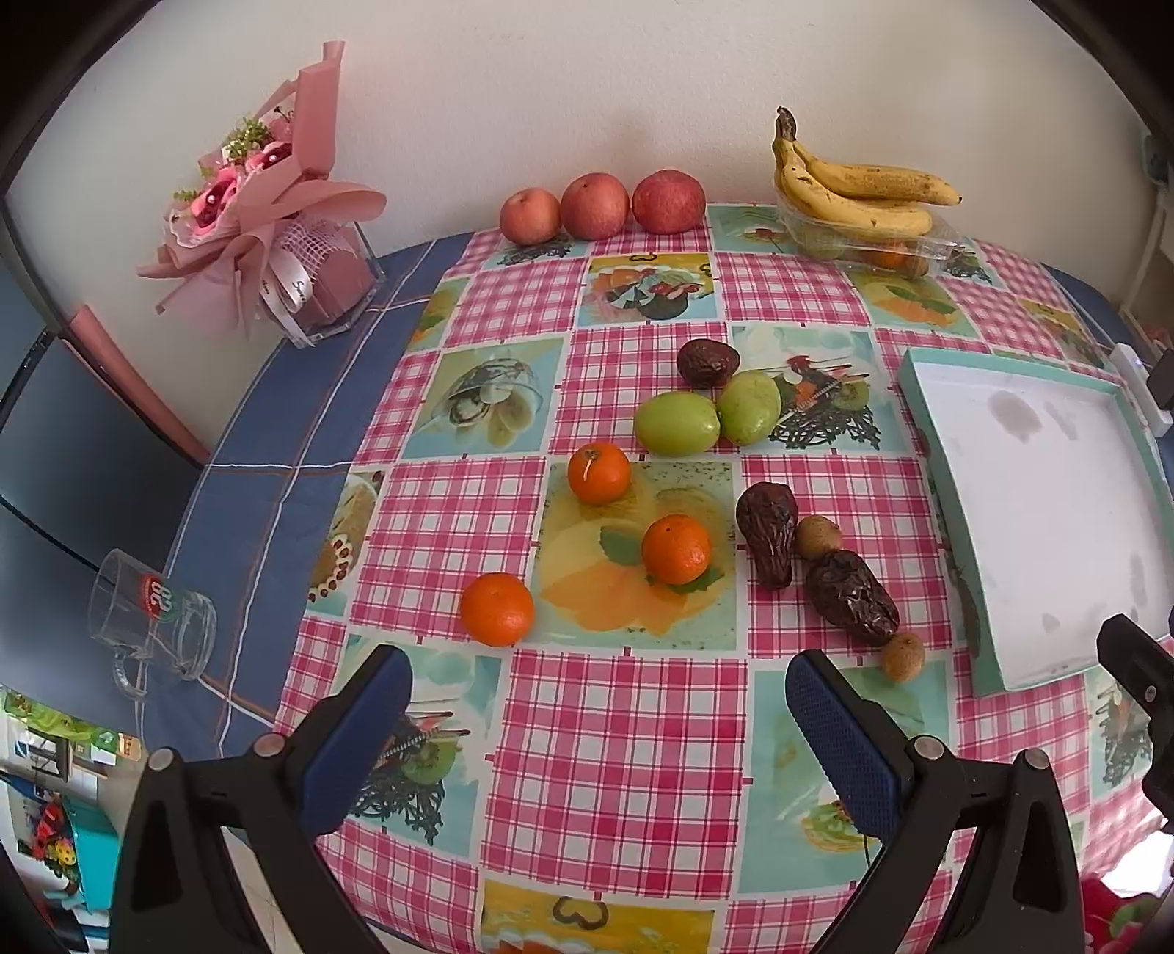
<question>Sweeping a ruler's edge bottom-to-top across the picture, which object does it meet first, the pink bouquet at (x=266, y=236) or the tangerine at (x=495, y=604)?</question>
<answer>the tangerine</answer>
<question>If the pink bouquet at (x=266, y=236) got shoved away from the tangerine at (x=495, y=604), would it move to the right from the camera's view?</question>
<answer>no</answer>
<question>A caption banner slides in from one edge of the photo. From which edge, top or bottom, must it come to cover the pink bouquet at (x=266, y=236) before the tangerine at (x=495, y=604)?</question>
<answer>top</answer>
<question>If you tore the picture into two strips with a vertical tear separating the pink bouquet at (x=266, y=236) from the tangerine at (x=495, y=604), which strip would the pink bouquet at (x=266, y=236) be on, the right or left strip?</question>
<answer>left</answer>
